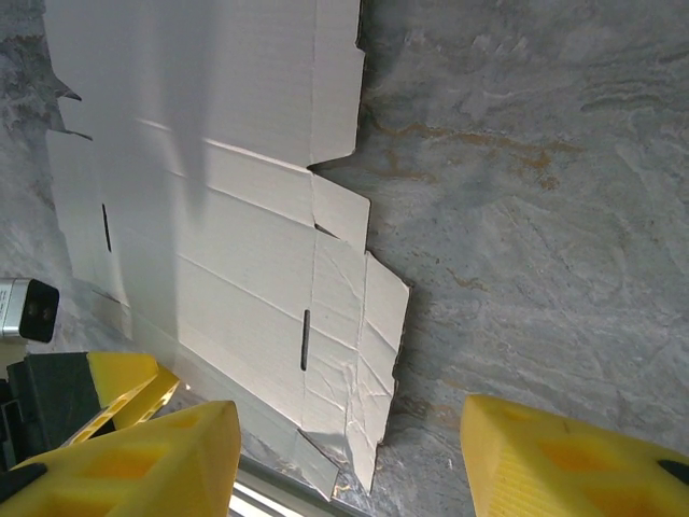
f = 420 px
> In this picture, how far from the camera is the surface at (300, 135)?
0.178m
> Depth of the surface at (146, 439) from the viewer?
0.072m
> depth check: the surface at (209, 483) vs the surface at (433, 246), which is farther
The surface at (433, 246)
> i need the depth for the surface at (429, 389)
0.182m
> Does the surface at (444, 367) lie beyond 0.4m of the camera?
No
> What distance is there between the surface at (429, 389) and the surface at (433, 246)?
0.066m
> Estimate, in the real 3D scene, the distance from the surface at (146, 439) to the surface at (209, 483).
0.014m
